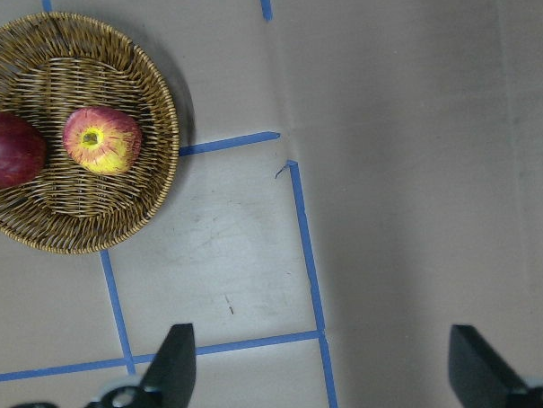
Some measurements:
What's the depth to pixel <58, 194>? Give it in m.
~0.473 metres
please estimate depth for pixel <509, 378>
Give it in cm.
~10.4 centimetres
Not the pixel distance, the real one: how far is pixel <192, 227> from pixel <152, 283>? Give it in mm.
~83 millimetres
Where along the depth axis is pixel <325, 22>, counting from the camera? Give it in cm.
~43.3 centimetres
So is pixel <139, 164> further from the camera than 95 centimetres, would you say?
no
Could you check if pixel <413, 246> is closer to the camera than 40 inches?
yes
